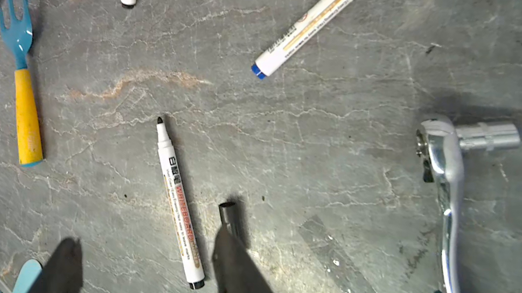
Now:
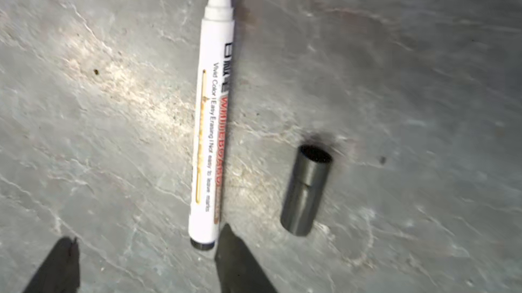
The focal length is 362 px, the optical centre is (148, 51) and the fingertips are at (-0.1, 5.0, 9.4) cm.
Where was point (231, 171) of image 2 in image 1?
[201, 233]
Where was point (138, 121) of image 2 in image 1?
[150, 218]
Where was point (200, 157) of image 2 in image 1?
[176, 225]
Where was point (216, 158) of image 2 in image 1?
[184, 223]
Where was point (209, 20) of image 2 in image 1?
[160, 148]
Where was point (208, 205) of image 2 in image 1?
[188, 255]
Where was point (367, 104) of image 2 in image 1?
[243, 168]
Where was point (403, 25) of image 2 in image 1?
[240, 123]
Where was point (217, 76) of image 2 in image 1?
[170, 175]
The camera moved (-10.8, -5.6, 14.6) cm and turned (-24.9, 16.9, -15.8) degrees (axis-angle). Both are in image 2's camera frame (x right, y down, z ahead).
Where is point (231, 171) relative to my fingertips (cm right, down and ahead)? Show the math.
In image 1: (201, 233)
Lens distortion: small
Corrected for the turn = (201, 233) rotated by (24.9, -16.9, 15.8) degrees = (67, 57)
Disparity in x = 67 − 231 = -164 px
Pixels from centre = 67 − 148 = -81 px
Depth = (focal length × move right − pixels from centre × move ahead) / disparity = (362 × (-10.8) − (-81) × 14.6) / (-164) = (-3909.6 − (-1182.6)) / (-164) = -2727 / (-164) = 16.6 cm
Right of the camera ≈ 3.8 cm
Down from the camera ≈ 5.2 cm
From the fingertips = (right, down, depth) − fingertips = (3.8, 5.2, 16.6) − (-0.1, 5.0, 9.4) = (3.9, 0.2, 7.2) cm
Is that point where the fingertips would close? no
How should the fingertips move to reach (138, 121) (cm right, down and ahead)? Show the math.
In image 1: (150, 218)
Lens distortion: small
Corrected for the turn = (150, 218) rotated by (24.9, -16.9, 15.8) degrees = (21, 35)
Disparity in x = 21 − 138 = -117 px
Pixels from centre = 21 − 148 = -127 px
Depth = (focal length × move right − pixels from centre × move ahead) / disparity = (362 × (-10.8) − (-127) × 14.6) / (-117) = (-3909.6 − (-1854.2)) / (-117) = -2055.4 / (-117) = 17.6 cm
Right of the camera ≈ -0.5 cm
Down from the camera ≈ 3.2 cm
From the fingertips = (right, down, depth) − fingertips = (-0.5, 3.2, 17.6) − (-0.1, 5.0, 9.4) = (-0.4, -1.8, 8.2) cm
Is that point where the fingertips would close? no
